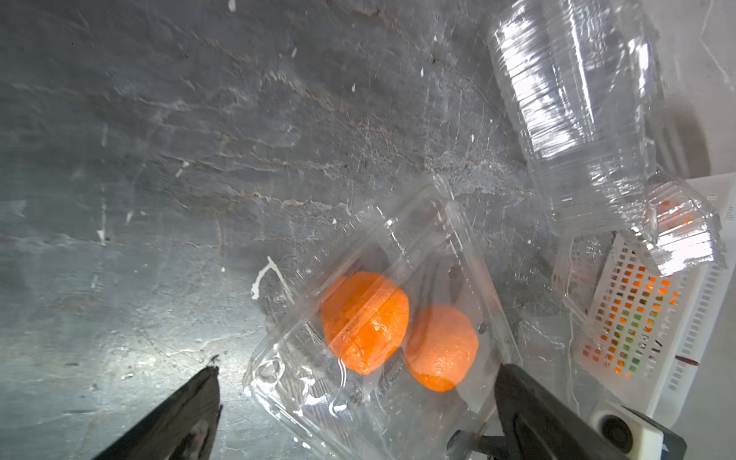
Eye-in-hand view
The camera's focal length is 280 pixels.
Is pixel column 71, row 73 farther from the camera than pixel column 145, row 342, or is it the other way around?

pixel column 145, row 342

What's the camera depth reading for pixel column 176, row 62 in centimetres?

about 12.6 cm

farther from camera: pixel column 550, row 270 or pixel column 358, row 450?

pixel column 550, row 270

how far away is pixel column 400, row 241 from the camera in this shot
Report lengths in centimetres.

about 22.1 cm

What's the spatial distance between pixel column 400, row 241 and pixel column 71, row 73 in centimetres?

about 19.4 cm

